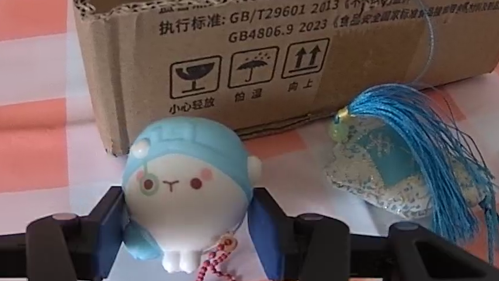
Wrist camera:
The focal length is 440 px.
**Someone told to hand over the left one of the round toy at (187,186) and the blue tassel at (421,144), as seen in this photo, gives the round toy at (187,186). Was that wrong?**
No.

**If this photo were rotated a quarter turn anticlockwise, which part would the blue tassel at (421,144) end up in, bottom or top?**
Top.

